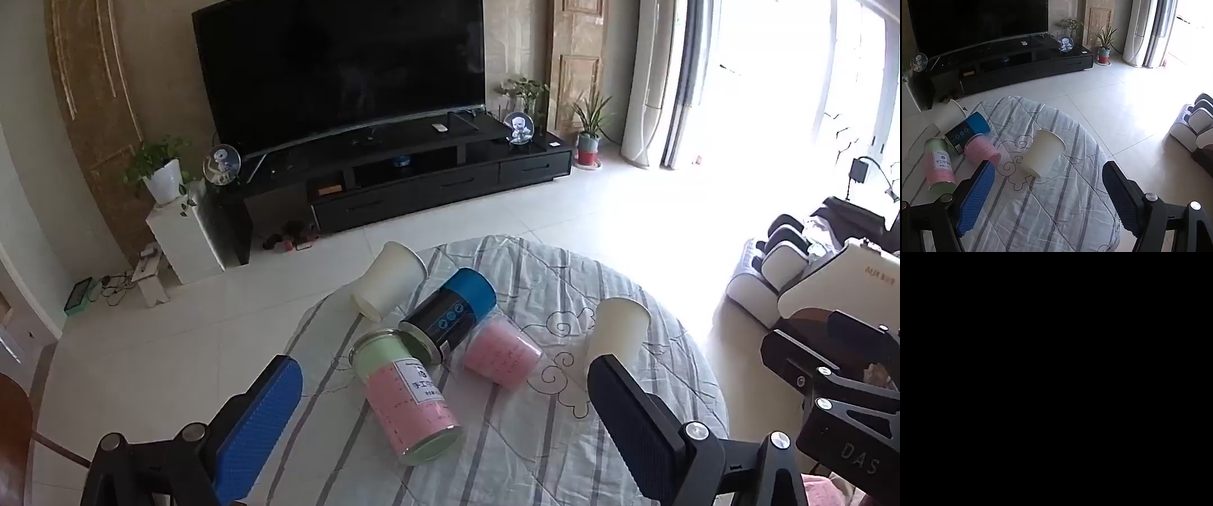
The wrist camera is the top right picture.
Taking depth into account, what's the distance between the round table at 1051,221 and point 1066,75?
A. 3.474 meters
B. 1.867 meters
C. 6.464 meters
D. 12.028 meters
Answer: B.
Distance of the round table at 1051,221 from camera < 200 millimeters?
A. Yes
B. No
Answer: B.
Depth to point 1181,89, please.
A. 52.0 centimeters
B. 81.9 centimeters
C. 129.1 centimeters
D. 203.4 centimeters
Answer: D.
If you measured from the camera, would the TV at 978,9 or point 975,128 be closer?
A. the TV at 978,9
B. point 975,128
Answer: B.
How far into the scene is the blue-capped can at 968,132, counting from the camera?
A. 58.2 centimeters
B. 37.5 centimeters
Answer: B.
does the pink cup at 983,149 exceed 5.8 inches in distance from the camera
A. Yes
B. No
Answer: A.
